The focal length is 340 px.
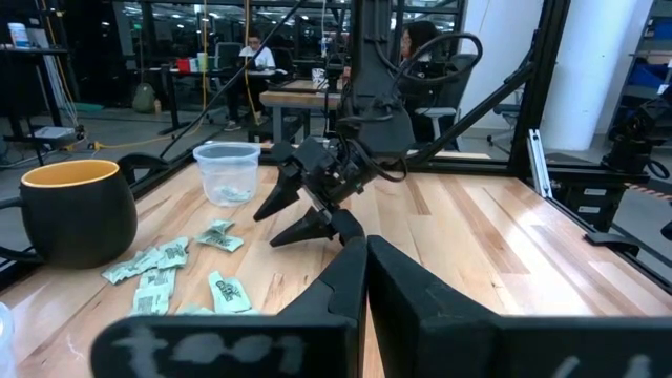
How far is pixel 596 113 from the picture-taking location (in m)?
4.168

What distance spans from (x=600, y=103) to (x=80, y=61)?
6314mm

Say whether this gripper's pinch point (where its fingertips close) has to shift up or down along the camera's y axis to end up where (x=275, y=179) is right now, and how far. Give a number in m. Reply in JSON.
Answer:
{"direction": "up", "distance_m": 0.046}

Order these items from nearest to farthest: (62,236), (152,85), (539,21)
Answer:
1. (62,236)
2. (539,21)
3. (152,85)

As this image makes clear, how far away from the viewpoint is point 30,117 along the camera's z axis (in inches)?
133.86

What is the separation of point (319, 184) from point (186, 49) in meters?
4.387

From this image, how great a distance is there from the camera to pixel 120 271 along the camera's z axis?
15.00 inches

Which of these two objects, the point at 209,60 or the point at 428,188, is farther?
the point at 209,60

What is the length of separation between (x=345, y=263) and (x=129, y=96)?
5213 millimetres

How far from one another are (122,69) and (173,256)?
190.54 inches

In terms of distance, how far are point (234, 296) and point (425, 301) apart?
325 millimetres

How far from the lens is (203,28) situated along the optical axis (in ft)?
12.745

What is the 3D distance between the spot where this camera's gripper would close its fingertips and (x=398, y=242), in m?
0.385

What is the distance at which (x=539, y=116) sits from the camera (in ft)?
2.417

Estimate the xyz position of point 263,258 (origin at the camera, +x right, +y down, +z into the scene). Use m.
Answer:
(-0.095, 0.084, 0.427)

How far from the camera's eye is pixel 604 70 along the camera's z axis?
3.993 meters

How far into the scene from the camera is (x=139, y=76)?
4317mm

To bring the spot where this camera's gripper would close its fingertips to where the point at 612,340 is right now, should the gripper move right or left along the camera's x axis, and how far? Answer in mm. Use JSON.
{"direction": "right", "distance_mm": 19}

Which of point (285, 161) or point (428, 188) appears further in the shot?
point (428, 188)

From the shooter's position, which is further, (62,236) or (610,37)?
(610,37)

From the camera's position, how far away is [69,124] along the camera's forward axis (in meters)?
3.563

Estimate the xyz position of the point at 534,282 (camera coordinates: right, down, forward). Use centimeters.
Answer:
(23.7, 11.0, 40.7)

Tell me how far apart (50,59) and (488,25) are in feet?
15.956

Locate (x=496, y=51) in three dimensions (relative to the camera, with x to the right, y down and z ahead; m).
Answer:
(2.012, -1.791, 4.308)

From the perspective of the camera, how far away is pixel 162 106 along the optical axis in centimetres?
453.0

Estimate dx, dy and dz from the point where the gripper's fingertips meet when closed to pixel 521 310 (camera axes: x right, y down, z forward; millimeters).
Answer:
(186, 108, 252)

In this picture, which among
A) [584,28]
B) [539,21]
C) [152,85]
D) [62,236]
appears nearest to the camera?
[62,236]
